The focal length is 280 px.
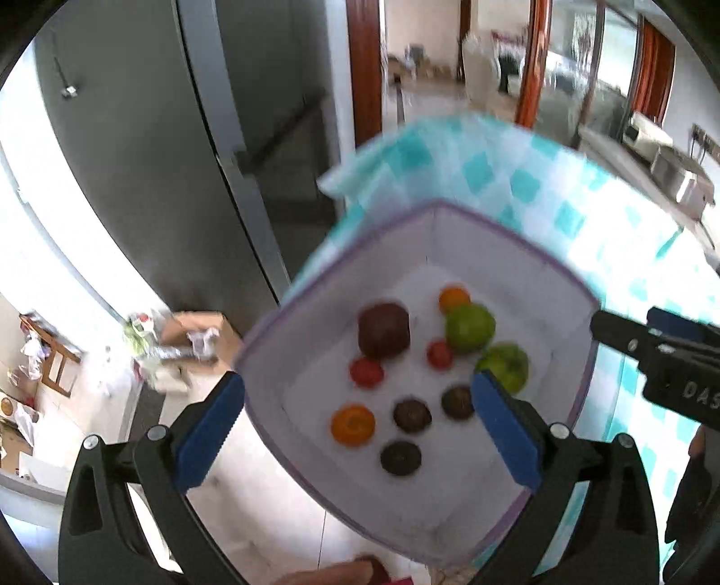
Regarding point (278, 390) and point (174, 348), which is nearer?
point (278, 390)

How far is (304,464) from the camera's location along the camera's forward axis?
0.627 feet

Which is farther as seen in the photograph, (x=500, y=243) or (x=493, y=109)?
(x=493, y=109)

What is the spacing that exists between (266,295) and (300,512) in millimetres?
777

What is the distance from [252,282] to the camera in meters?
0.740

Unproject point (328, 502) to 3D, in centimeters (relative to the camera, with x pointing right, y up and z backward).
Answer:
(-2.0, -13.4, -14.5)

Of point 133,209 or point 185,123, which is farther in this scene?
point 133,209

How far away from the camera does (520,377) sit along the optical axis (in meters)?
0.252

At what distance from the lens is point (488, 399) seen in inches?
3.59

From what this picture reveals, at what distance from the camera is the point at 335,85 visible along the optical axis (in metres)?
0.848

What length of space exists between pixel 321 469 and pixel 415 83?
4.600 m

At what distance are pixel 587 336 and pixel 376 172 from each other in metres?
0.307

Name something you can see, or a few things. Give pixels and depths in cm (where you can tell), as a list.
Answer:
- dark fridge (149, 149): 38.0 cm
- wooden stool (54, 360)
- large dark red fruit (384, 330): 29.1 cm

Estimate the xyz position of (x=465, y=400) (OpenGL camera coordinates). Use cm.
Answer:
(11.5, -11.0, -26.9)

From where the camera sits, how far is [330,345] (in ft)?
1.101

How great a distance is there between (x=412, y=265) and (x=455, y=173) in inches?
5.76

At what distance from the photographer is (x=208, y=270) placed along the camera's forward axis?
715 millimetres

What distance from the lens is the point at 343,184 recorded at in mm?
347
